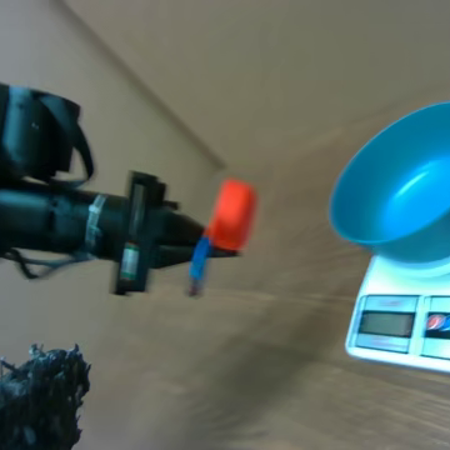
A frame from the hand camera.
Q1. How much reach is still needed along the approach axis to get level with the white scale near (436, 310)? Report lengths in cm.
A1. Measured along the approach axis, the fingertips are short of the white scale near (436, 310) by 21.8 cm.

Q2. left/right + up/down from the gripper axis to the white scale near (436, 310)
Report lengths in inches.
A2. Aligning the claw with the white scale near (436, 310) in the gripper's own frame takes 5.1 in right and 5.7 in down.

